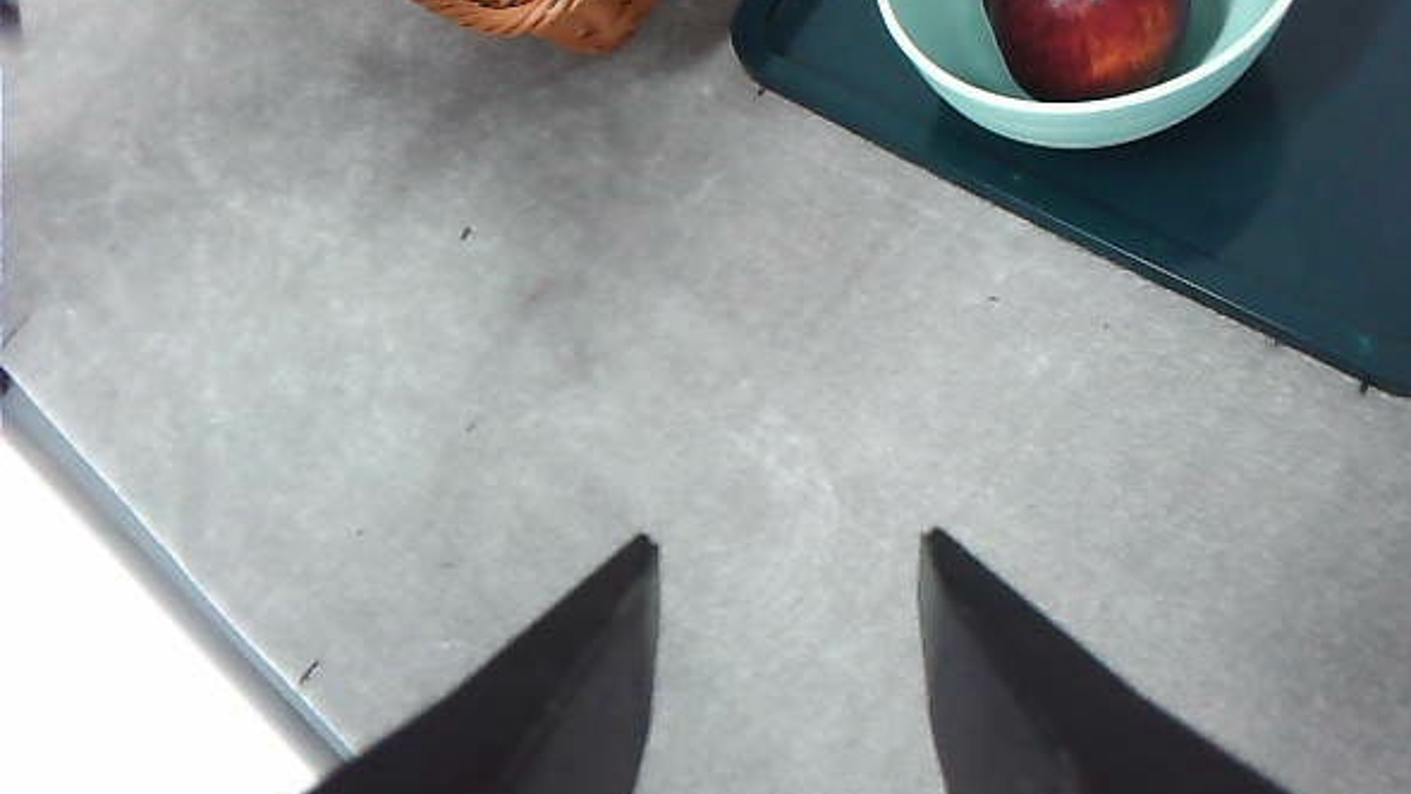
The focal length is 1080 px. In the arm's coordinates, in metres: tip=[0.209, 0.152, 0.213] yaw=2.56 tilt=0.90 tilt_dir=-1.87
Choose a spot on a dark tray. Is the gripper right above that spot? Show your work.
Dark tray: pixel (1342, 204)
Going straight down, the gripper lands at: (1017, 743)
Offset right in the picture ≈ 0.106 m
Offset up in the picture ≈ 0.141 m
Picture right, in the arm's axes = (cos(yaw), sin(yaw)) = (cos(2.56), sin(2.56)) = (-0.836, 0.549)
Picture up, in the arm's axes = (-sin(yaw), cos(yaw)) = (-0.549, -0.836)
Move = offset right × picture right + offset up × picture up = 0.106 × (-0.836, 0.549) + 0.141 × (-0.549, -0.836) = (-0.166, -0.060) m
New position = tip + move = (0.209, 0.152) + (-0.166, -0.060) = (0.043, 0.092) m
Distance to move = √((-0.166)² + (-0.060)²) = 0.177 m
Lined up (within 0.02 m)? 0.177 ≥ 0.02, so no
